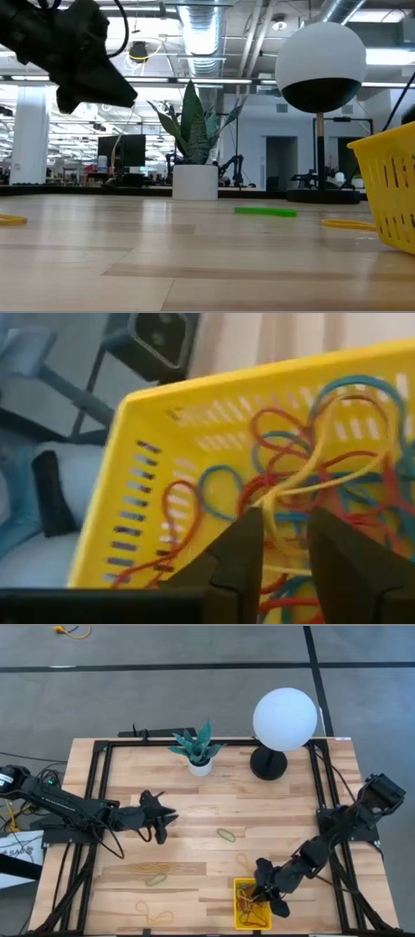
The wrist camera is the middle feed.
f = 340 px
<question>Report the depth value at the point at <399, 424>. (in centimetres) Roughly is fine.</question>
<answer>Roughly 12 centimetres.</answer>
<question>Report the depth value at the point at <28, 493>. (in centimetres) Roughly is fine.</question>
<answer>Roughly 66 centimetres.</answer>
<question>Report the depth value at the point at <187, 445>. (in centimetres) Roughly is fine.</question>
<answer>Roughly 19 centimetres.</answer>
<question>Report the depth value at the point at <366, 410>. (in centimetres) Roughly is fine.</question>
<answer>Roughly 12 centimetres.</answer>
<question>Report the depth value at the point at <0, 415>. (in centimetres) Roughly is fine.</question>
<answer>Roughly 73 centimetres.</answer>
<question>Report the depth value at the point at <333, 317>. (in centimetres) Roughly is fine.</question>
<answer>Roughly 19 centimetres.</answer>
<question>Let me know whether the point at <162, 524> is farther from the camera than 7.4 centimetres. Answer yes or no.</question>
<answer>Yes.</answer>
